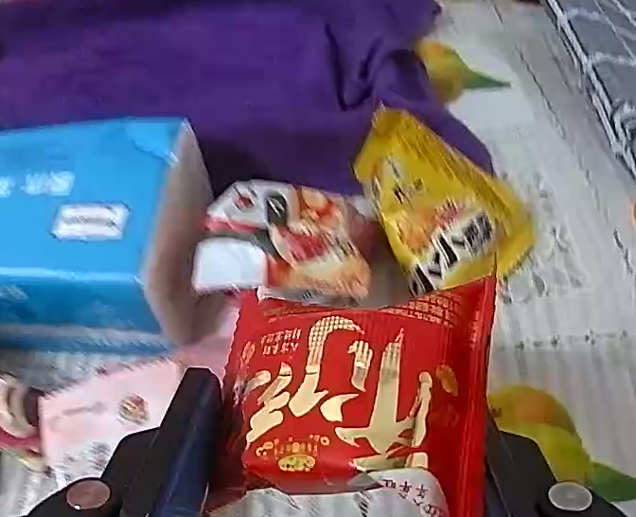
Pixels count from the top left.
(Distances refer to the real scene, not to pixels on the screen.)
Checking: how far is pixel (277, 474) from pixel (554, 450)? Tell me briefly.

About 138 millimetres, straight-line.

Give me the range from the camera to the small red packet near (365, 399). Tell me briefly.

91 millimetres or so.

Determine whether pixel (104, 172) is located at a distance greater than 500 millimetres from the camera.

no

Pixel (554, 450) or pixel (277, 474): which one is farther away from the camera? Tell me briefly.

Pixel (554, 450), I'd say.

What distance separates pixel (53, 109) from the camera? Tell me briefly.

I'd estimate 341 millimetres.

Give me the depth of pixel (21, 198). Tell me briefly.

It's 204 millimetres away.

